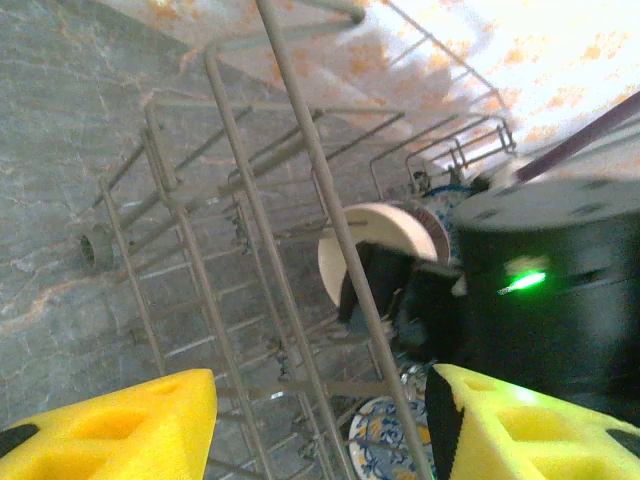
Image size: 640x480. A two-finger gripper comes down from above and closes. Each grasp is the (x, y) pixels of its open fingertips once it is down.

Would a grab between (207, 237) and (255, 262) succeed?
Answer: No

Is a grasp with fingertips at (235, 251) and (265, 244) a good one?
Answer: Yes

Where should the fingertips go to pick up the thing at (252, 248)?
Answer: [[237, 252], [263, 247]]

